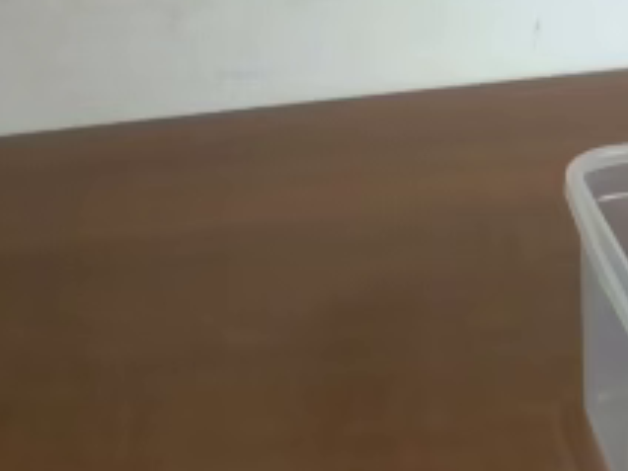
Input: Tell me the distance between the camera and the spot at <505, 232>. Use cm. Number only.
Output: 47
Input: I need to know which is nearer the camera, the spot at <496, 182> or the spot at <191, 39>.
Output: spot at <496, 182>
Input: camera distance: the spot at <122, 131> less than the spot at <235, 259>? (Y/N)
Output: N
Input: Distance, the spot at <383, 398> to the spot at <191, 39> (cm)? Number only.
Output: 31
